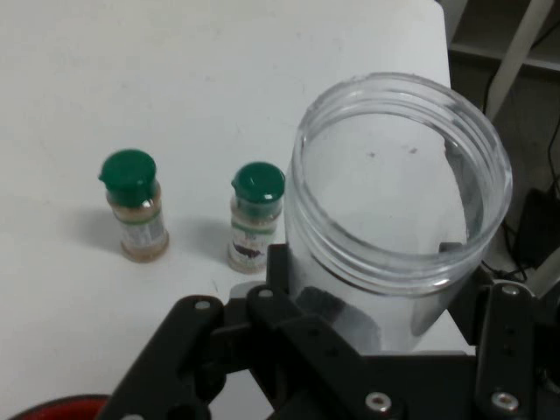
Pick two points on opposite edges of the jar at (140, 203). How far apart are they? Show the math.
Physical size ≈ 3.4 cm
Edge pixels: (114, 212), (160, 197)
Apparent size = √((160 − 114)² + (212 − 197)²) = 48 px
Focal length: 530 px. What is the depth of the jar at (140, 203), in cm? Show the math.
Distance = focal length × physical size ÷ apparent size = 530 × 3.4 ÷ 48 = 37.5 cm
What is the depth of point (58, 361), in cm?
38.2
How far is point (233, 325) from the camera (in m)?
0.140
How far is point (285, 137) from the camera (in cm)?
52.6
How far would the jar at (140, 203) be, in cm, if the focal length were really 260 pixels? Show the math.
Distance = focal length × physical size ÷ apparent size = 260 × 3.4 ÷ 48 = 18.4 cm
